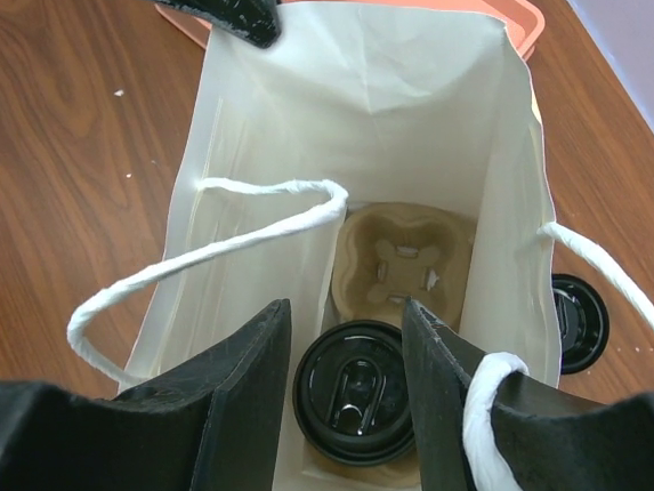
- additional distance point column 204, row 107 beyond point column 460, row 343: 7.7 centimeters
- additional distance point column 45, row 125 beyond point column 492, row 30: 28.8 centimeters
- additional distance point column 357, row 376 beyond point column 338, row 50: 8.4 centimeters
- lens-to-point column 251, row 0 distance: 16.6 centimeters
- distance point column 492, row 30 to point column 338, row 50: 6.1 centimeters
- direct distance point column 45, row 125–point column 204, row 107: 35.1 centimeters
